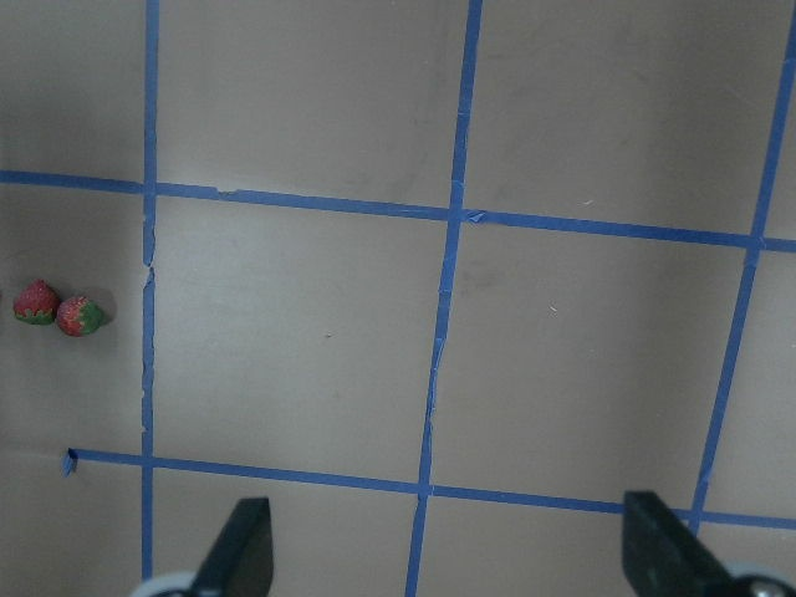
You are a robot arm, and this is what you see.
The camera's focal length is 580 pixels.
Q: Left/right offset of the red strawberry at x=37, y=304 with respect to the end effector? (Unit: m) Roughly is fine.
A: Just about 0.30 meters left.
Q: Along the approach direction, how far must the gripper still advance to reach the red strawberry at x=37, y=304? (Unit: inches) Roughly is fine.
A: Around 12 inches to go.
